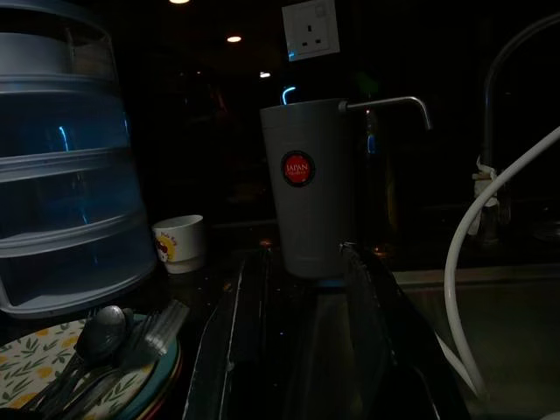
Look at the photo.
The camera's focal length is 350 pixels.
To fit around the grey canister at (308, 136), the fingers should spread 0.109 meters.
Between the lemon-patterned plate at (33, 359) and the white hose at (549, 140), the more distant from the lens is the lemon-patterned plate.
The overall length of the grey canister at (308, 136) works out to 0.235 meters.
